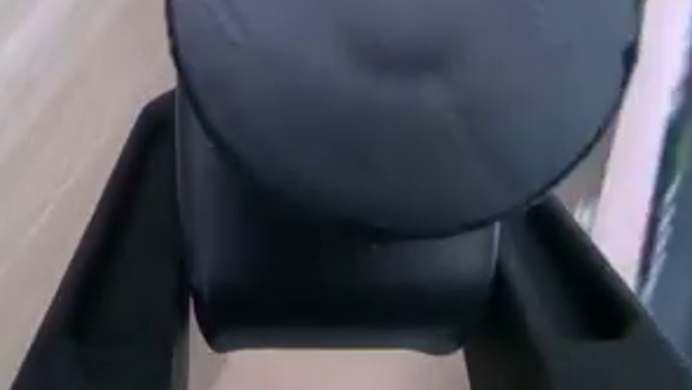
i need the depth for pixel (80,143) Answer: About 385 millimeters.
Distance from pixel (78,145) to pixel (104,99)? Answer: About 29 millimeters.
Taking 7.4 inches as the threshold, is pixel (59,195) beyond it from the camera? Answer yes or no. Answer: Yes.
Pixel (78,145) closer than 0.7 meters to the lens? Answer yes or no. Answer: Yes.
